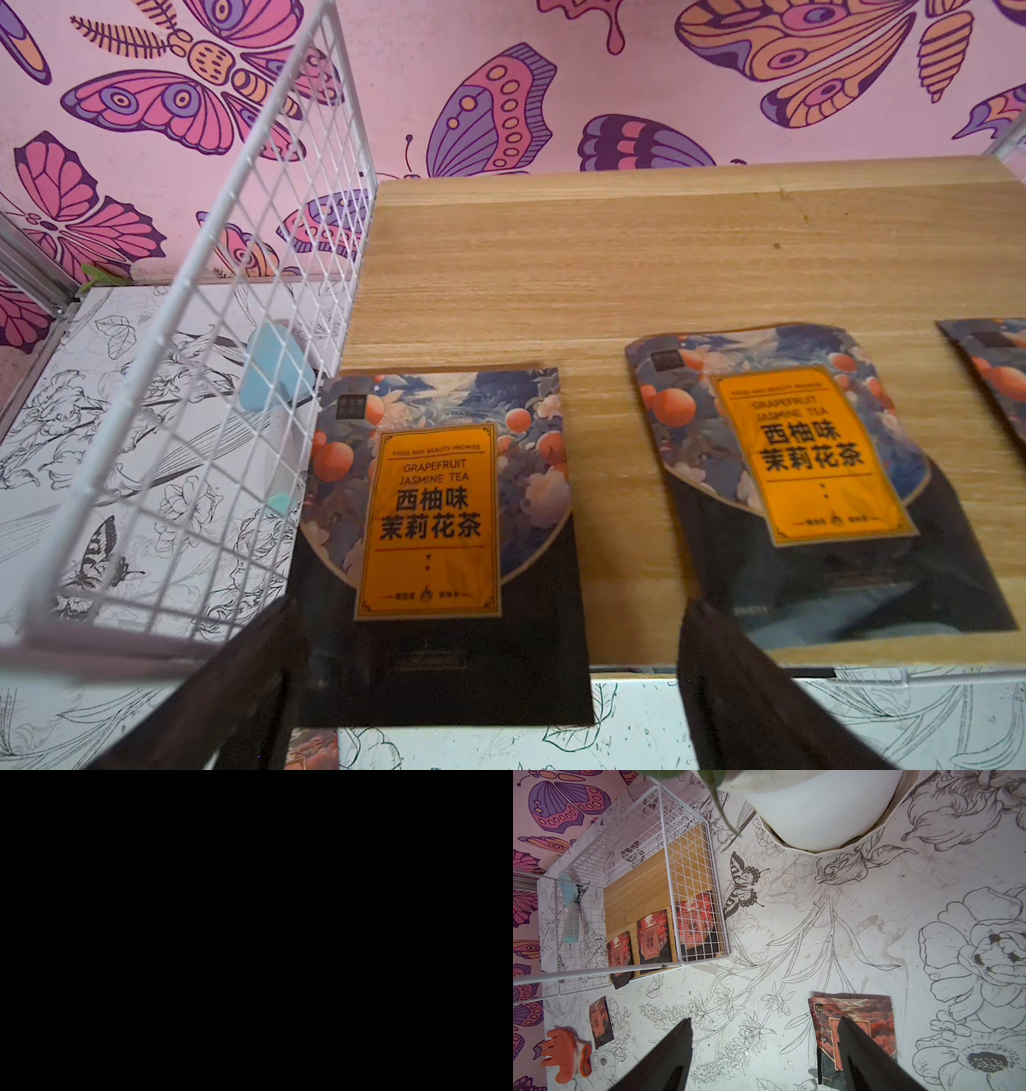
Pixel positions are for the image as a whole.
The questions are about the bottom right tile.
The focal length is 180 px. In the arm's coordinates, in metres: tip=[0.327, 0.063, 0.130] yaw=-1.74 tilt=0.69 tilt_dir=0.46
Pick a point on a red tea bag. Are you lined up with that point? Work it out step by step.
Red tea bag: pixel (859, 1011)
Where the gripper would land if lowered vertically: (812, 984)
Offset right in the image ≈ 0.047 m
Offset up in the image ≈ -0.020 m
Image right, in the arm's axes = (cos(yaw), sin(yaw)) = (cos(-1.74), sin(-1.74)) = (-0.168, -0.986)
Image up, in the arm's axes = (-sin(yaw), cos(yaw)) = (0.986, -0.168)
Move = offset right · image right + offset up · image up = 0.047 · (-0.168, -0.986) + (-0.020) · (0.986, -0.168) = (-0.028, -0.043) m
Goal = tip + move = (0.327, 0.063) + (-0.028, -0.043) = (0.299, 0.020) m
Length of the move = √((-0.028)² + (-0.043)²) = 0.051 m
Lined up (within 0.02 m)? 0.051 ≥ 0.02, so no
